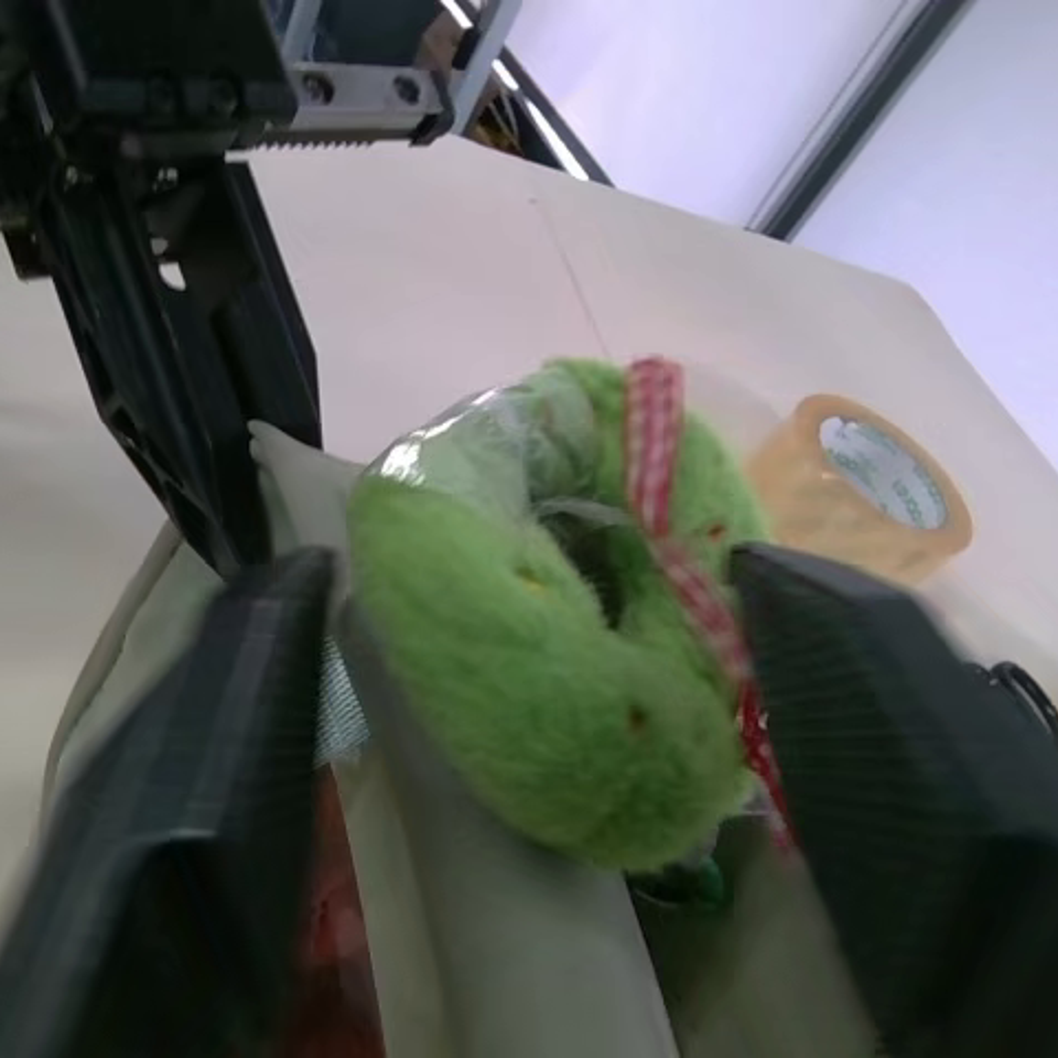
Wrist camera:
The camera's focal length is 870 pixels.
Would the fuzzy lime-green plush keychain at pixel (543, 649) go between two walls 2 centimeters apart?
no
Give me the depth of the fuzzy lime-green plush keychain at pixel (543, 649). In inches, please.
3.8 inches
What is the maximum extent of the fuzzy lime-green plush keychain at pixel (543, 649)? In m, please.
0.061 meters
